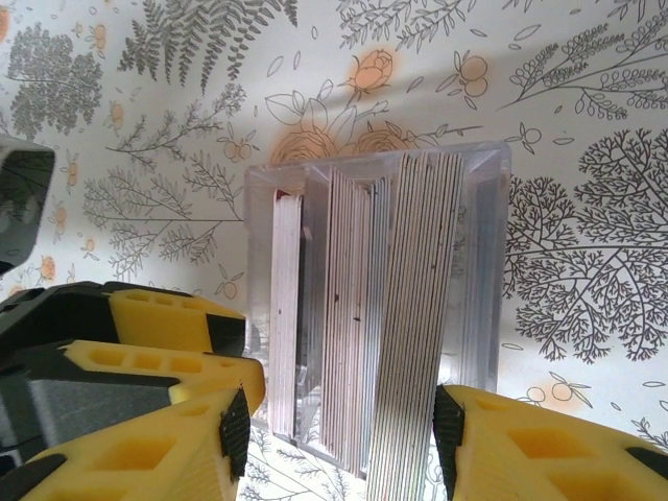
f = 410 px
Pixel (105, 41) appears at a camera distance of 273 mm.
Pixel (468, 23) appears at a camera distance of 164 mm.
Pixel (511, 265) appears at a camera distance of 159 mm.
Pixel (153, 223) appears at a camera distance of 254 mm.
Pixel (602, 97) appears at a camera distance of 144 mm.
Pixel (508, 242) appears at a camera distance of 159 mm.
